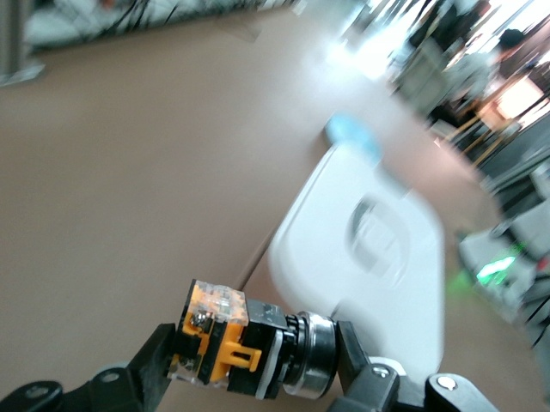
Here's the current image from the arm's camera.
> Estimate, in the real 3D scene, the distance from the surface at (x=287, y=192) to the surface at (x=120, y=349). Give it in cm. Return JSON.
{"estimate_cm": 40.4}
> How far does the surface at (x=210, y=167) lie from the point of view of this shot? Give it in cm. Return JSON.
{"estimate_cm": 57.8}
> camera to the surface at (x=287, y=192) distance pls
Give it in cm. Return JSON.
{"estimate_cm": 65.9}
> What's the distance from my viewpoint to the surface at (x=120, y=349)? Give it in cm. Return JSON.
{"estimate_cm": 34.9}
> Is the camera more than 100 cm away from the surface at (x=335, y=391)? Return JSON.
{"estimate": false}
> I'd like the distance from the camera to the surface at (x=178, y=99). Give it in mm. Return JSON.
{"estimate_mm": 631}
